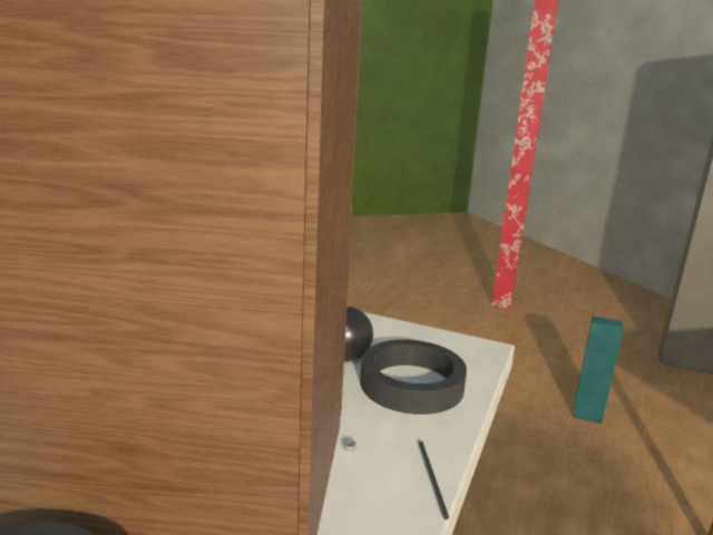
- Which has more distance from the camera: point (93, 217) or point (645, 344)?
- point (645, 344)
- what depth is point (280, 482) at
- 29.1 centimeters
- Between point (11, 416) and point (7, 36), what's closest to the camera?
- point (7, 36)
- Let me know the depth of point (183, 456).
- 29.2 centimeters
- Checking: how far is point (596, 300) from my camera right now?
- 260.5 centimeters
- Straight-line distance, point (93, 217) to point (183, 456)?
- 13.1 centimeters
- Between point (280, 482) and point (11, 416), how far is it?
- 14.7 centimeters
